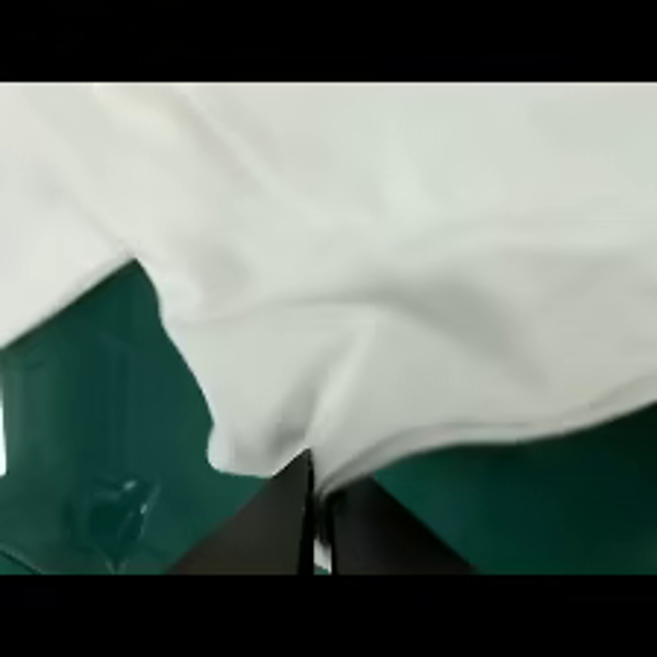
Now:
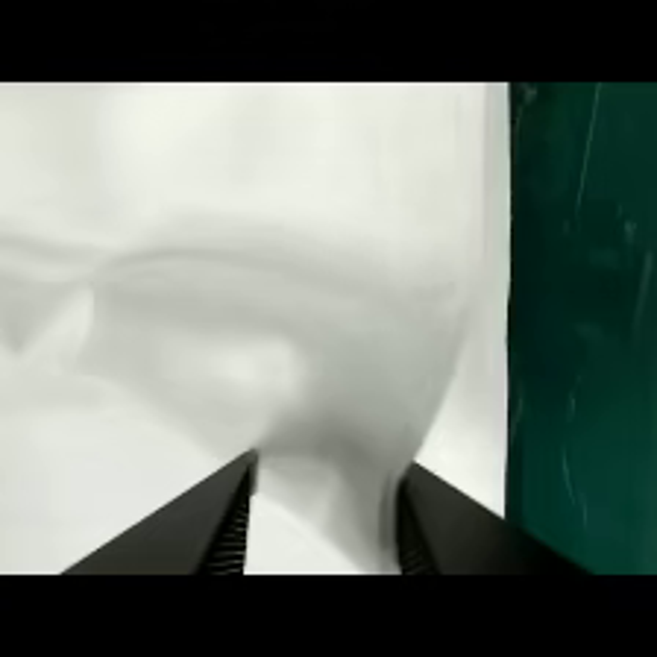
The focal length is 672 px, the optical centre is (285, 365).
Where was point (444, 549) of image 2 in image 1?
on the gripper
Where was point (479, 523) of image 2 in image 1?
on the gripper
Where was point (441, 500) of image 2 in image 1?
on the gripper
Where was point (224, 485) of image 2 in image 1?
on the gripper
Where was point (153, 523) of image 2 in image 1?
on the gripper
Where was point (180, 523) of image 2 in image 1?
on the gripper
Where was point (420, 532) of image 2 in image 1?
on the gripper
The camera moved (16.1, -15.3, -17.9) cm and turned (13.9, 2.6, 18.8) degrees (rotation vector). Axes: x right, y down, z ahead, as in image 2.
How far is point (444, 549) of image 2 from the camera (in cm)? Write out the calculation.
In image 1: it moves with the camera, so can't triangulate
Depth by eye ≈ 11.8 cm
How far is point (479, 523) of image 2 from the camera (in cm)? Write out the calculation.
In image 1: it moves with the camera, so can't triangulate
Depth by eye ≈ 12.1 cm
